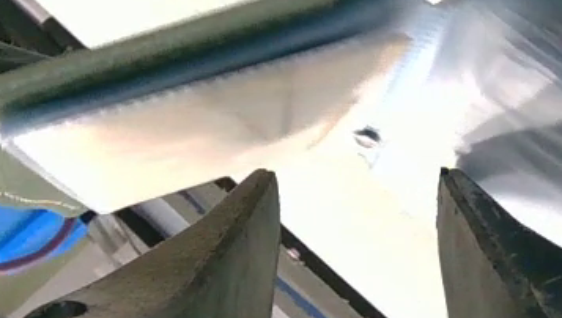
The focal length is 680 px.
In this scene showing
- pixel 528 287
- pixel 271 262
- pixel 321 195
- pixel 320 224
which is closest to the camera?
pixel 528 287

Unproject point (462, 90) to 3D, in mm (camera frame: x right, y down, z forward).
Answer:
(35, -13, 125)

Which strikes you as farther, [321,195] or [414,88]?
[321,195]

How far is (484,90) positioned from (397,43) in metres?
0.021

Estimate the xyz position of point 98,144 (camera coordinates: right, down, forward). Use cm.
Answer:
(-2.9, -0.3, 11.5)

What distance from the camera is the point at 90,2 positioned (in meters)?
0.279

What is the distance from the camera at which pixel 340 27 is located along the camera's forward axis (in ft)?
0.326

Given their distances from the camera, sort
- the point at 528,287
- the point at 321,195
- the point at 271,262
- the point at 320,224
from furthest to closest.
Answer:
1. the point at 320,224
2. the point at 321,195
3. the point at 271,262
4. the point at 528,287

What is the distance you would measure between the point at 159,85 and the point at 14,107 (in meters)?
0.024

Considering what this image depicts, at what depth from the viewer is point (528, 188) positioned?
5.24 inches

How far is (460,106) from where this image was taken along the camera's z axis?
0.130 m

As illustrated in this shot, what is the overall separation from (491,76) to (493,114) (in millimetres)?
10

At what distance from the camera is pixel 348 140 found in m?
0.192

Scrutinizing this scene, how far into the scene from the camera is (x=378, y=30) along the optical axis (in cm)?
10.4

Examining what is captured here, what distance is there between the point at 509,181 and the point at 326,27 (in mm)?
61

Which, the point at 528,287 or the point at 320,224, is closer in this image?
the point at 528,287

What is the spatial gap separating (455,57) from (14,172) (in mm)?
80

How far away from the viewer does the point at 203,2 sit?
198mm

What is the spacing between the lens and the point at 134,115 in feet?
0.354

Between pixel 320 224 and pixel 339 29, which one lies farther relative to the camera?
pixel 320 224

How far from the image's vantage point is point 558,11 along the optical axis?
0.094m

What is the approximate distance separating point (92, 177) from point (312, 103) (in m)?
0.042

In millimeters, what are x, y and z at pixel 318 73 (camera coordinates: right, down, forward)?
(6, -14, 108)
